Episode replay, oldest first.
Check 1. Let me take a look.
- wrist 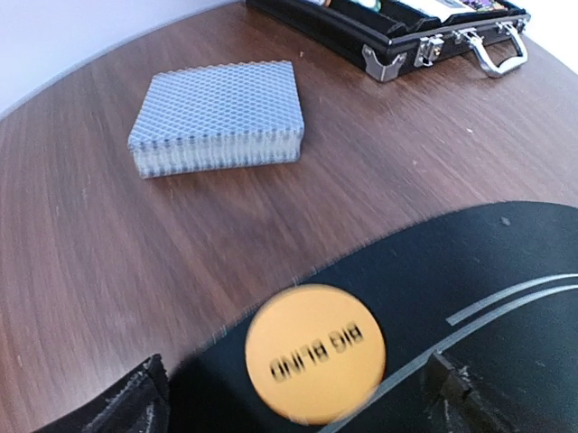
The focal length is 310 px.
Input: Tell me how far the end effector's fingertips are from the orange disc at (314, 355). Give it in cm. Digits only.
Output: 1.0
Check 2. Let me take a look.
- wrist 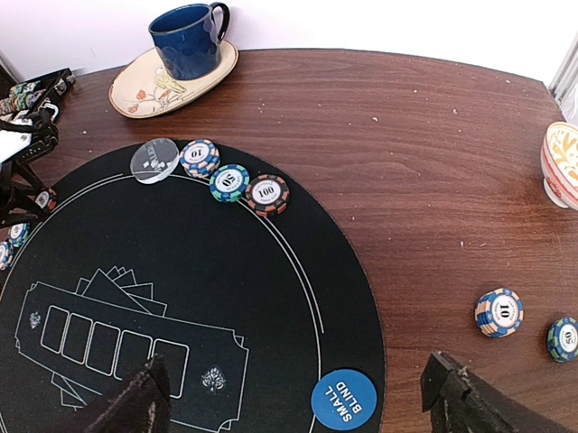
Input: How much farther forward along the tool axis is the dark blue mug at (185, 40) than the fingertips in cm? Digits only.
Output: 32.3
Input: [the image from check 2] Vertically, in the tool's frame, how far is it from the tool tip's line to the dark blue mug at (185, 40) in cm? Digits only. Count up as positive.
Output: 15.5
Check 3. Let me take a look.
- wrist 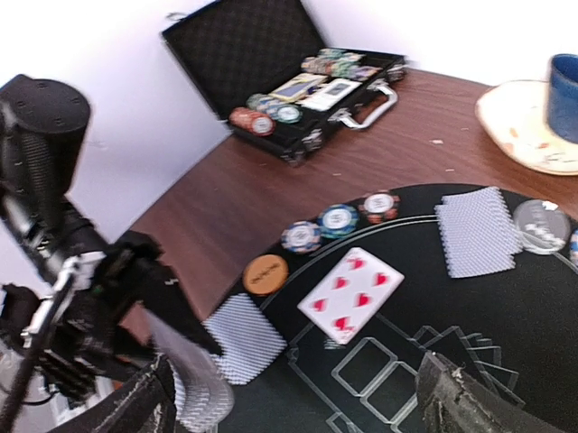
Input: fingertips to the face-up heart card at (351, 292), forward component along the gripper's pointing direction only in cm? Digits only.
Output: 16.6
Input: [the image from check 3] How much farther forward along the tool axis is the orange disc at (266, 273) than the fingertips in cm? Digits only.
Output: 21.2
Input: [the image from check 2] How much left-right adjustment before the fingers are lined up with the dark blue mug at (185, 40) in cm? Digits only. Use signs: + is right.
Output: -13.8
